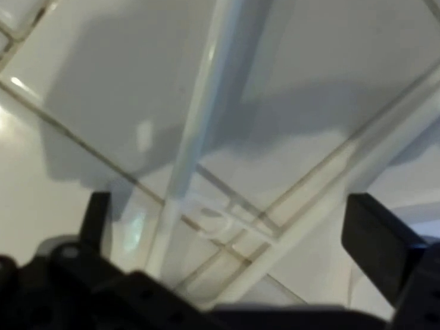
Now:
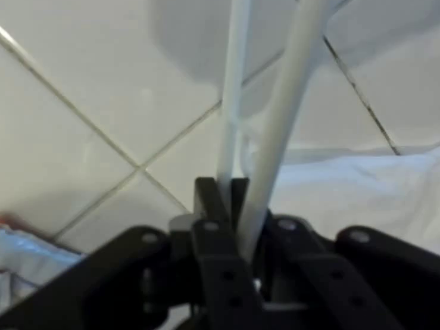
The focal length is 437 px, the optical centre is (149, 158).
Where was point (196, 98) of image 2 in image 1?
[297, 155]
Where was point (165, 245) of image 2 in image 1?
on the gripper
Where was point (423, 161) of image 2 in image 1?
out of view
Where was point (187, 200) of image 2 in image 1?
[286, 277]
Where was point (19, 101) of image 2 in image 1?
[70, 184]
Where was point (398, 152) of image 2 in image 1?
out of view
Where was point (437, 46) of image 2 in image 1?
out of view
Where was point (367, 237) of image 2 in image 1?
on the gripper
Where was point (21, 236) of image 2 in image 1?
out of view
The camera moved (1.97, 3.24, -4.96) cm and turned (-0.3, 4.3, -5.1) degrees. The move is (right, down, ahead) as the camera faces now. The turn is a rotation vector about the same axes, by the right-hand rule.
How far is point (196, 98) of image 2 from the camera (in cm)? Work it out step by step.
Match in image 1: (297, 155)
Lens distortion: small
With the camera's turn undone = (297, 155) rotated by (0.3, -4.3, 5.1) degrees = (261, 164)
Shift in y = 164 - 98 = 66 px
Pixels from centre = 164 - 158 = 6 px
Depth = (focal length * move down - pixels from centre * move ahead) / shift = (437 * 3.24 - 6 * (-4.96)) / 66 = (1415.88 - (-29.76)) / 66 = 1445.64 / 66 = 21.9 cm
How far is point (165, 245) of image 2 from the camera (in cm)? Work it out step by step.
Match in image 1: it moves with the camera, so can't triangulate
Estimated depth: about 11.8 cm
